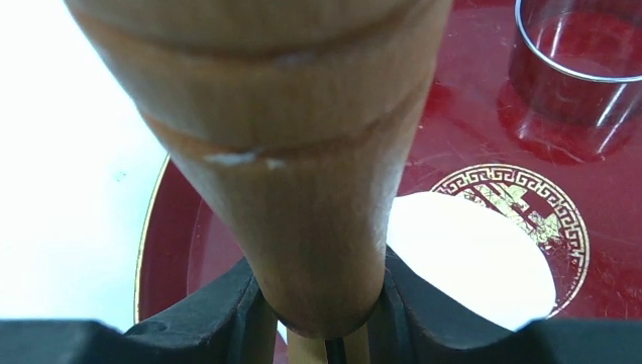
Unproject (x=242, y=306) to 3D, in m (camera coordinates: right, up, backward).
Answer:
(-0.016, -0.026, -0.091)

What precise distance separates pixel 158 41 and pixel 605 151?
199mm

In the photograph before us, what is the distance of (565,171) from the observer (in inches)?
7.31

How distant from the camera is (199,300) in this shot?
3.54 inches

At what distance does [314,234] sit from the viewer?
66 mm

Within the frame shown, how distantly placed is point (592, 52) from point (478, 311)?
13.4 cm

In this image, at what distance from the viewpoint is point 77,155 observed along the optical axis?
26.2 centimetres

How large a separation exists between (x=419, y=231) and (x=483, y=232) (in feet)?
0.086

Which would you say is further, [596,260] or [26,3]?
[26,3]

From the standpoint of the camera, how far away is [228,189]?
5.7cm

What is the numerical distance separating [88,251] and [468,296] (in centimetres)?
19.3

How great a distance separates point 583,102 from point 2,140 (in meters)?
0.332

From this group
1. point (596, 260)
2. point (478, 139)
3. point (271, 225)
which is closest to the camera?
point (271, 225)

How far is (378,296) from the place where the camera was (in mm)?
102

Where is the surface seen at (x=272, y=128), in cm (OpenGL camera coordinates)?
(-0.5, 0.6, -4.8)

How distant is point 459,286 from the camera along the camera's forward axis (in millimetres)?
175

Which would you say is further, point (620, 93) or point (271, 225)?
point (620, 93)

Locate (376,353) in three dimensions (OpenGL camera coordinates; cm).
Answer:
(1.4, -4.3, -10.8)

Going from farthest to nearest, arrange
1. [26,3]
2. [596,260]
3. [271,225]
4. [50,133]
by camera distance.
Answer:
1. [26,3]
2. [50,133]
3. [596,260]
4. [271,225]

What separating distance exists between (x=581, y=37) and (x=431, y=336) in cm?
19.9

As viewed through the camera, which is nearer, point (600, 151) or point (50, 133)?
point (600, 151)

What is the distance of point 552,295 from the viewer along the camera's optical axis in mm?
166

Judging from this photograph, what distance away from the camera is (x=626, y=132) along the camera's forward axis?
185 mm
